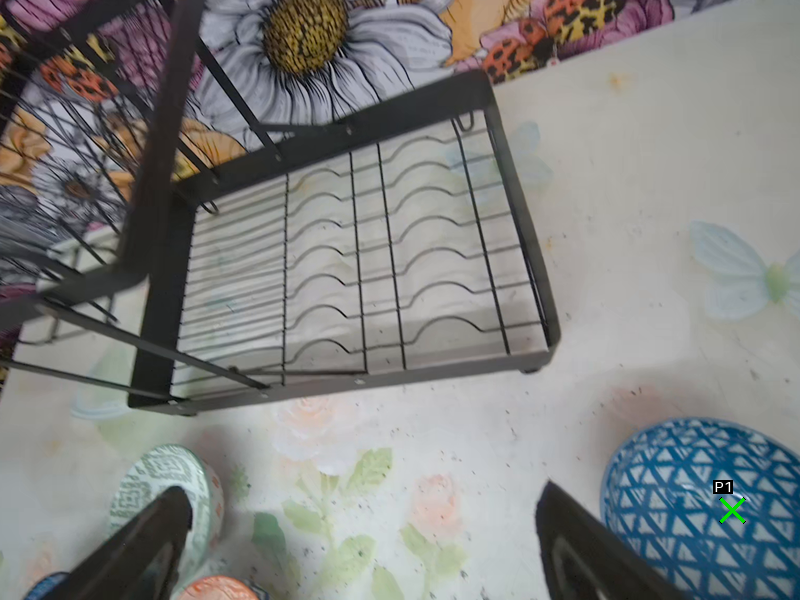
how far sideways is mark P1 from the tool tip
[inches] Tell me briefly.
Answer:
About 9.6 inches to the right.
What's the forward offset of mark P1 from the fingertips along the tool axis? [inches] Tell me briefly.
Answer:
Around 3.3 inches forward.
